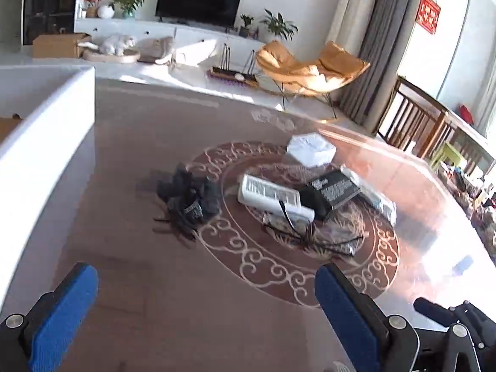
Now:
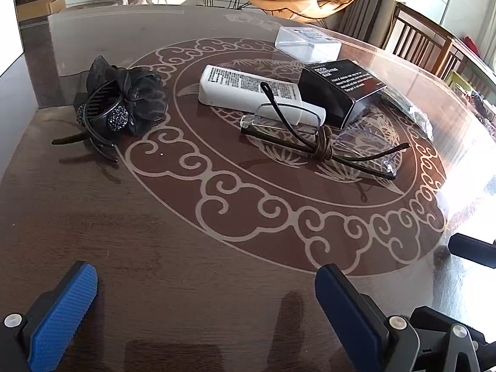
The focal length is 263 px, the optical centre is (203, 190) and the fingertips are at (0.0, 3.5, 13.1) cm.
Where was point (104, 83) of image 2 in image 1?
[188, 189]
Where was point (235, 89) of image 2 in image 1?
[261, 197]
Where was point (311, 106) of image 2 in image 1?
[305, 209]
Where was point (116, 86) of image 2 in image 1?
[197, 192]
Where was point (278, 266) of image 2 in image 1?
[281, 301]
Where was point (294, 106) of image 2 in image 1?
[295, 212]
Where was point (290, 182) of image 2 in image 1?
[288, 257]
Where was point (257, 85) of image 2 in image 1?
[274, 193]
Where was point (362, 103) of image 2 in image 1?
[341, 204]
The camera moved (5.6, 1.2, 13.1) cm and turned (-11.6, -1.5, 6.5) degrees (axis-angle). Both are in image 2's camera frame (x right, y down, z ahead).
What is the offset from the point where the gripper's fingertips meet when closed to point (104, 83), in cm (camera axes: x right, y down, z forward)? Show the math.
Match in image 1: (188, 189)
Lens distortion: too large to triangulate
Estimated depth ≈ 17.0 cm
Right of the camera ≈ -7.1 cm
Down from the camera ≈ -7.8 cm
From the fingertips = (right, down, depth) - fingertips = (-7.1, -7.8, 17.0) - (0.0, 3.5, 13.1) = (-7.1, -11.3, 3.9) cm
Would closing now pinch that exact spot? no
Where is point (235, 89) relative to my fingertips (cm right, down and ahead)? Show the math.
Match in image 1: (261, 197)
Lens distortion: too large to triangulate
Estimated depth ≈ 19.7 cm
Right of the camera ≈ 2.5 cm
Down from the camera ≈ -8.0 cm
From the fingertips = (right, down, depth) - fingertips = (2.5, -8.0, 19.7) - (0.0, 3.5, 13.1) = (2.5, -11.5, 6.6) cm
Would closing now pinch that exact spot? no
